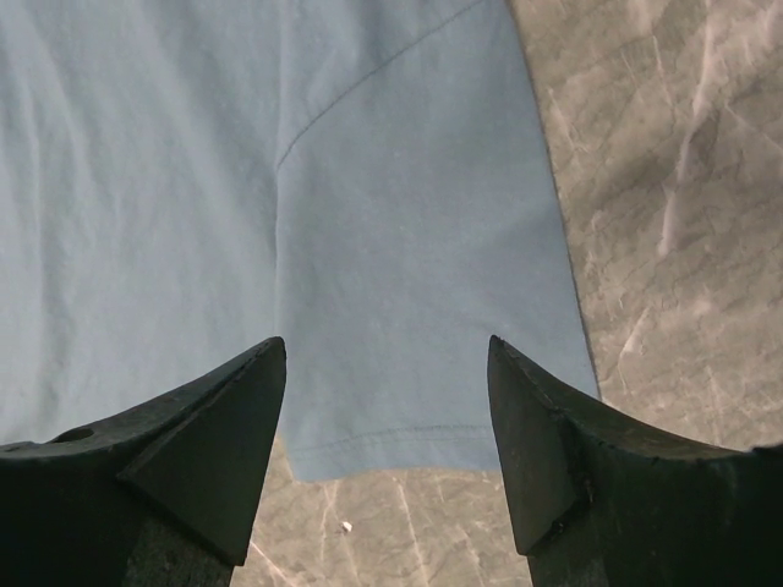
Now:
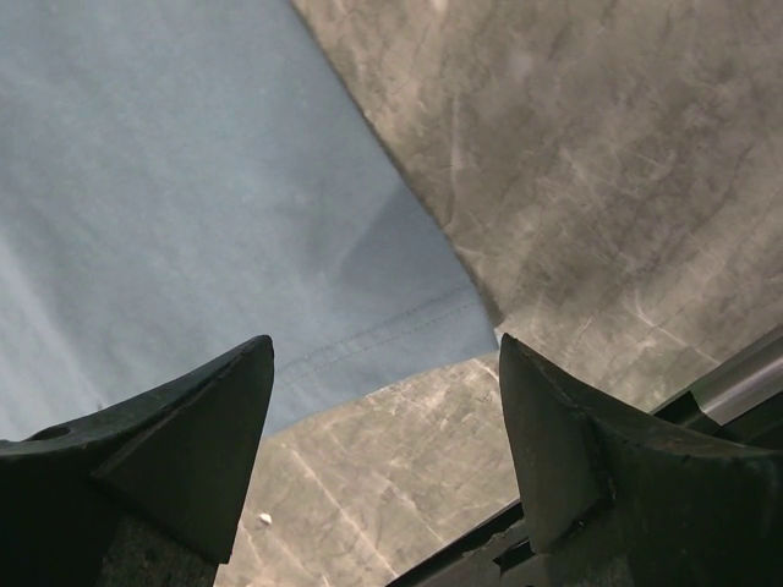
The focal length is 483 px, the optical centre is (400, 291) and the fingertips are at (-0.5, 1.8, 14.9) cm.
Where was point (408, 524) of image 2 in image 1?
[465, 572]
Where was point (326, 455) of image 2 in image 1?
[425, 498]
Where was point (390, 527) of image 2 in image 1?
[449, 570]
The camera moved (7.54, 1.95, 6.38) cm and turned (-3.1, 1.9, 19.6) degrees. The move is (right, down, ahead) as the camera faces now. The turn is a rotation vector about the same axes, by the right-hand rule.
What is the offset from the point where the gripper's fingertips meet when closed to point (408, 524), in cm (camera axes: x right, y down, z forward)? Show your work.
Match in image 1: (465, 572)
Lens distortion: small
Corrected for the turn = (465, 572) rotated by (3.1, -1.9, -19.6) degrees = (530, 503)
Parallax in x = 530 - 408 = 122 px
Pixels from centre = 530 - 400 = 130 px
Depth = (focal length · move right - pixels from centre · move ahead) / parallax = (483 · 7.54 - 130 · 6.38) / 122 = (3641.82 - 829.4) / 122 = 2812.42 / 122 = 23.1 cm
Right of the camera = (x - centre x) · depth / focal length = (408 - 400) · 23.1 / 483 = 0.4 cm
Down from the camera = (y - centre y) · depth / focal length = (524 - 291) · 23.1 / 483 = 11.1 cm
From the fingertips = (right, down, depth) - fingertips = (0.4, 11.1, 23.1) - (-0.5, 1.8, 14.9) = (0.9, 9.3, 8.2) cm
Between the fingers? no
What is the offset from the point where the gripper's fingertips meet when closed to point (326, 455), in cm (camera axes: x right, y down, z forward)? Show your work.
Match in image 1: (425, 498)
Lens distortion: small
Corrected for the turn = (425, 498) rotated by (3.1, -1.9, -19.6) degrees = (471, 451)
Parallax in x = 471 - 326 = 145 px
Pixels from centre = 471 - 400 = 71 px
Depth = (focal length · move right - pixels from centre · move ahead) / parallax = (483 · 7.54 - 71 · 6.38) / 145 = (3641.82 - 452.98) / 145 = 3188.84 / 145 = 22.0 cm
Right of the camera = (x - centre x) · depth / focal length = (326 - 400) · 22.0 / 483 = -3.4 cm
Down from the camera = (y - centre y) · depth / focal length = (455 - 291) · 22.0 / 483 = 7.5 cm
From the fingertips = (right, down, depth) - fingertips = (-3.4, 7.5, 22.0) - (-0.5, 1.8, 14.9) = (-2.9, 5.7, 7.1) cm
Between the fingers? no
